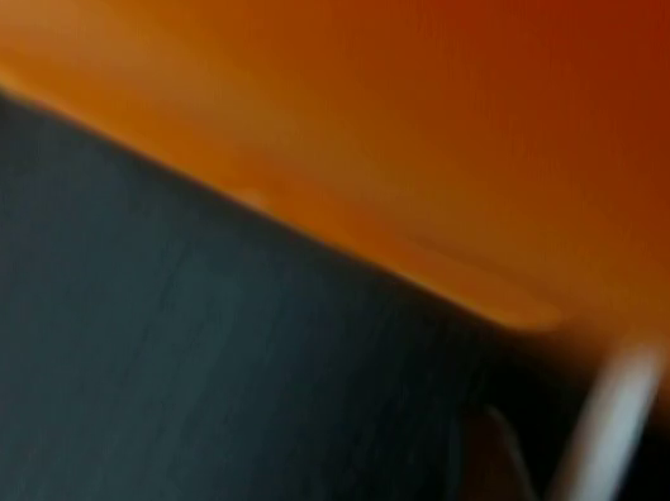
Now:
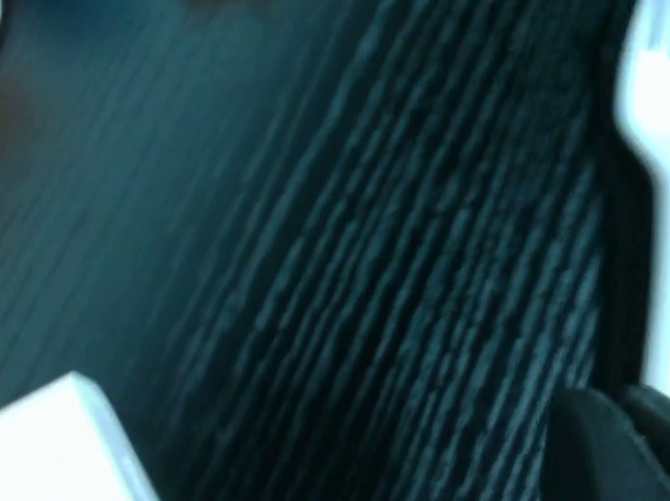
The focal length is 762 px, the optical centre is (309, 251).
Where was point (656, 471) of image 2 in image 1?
on the gripper
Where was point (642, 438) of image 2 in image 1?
on the gripper
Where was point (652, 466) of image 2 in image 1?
on the gripper
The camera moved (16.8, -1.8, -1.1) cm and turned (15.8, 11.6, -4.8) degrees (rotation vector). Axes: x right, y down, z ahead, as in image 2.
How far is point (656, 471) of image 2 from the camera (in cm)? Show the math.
In image 1: it moves with the camera, so can't triangulate
Estimated depth ~ 8.6 cm
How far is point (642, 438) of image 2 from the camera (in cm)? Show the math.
In image 1: it moves with the camera, so can't triangulate
Estimated depth ~ 9.5 cm
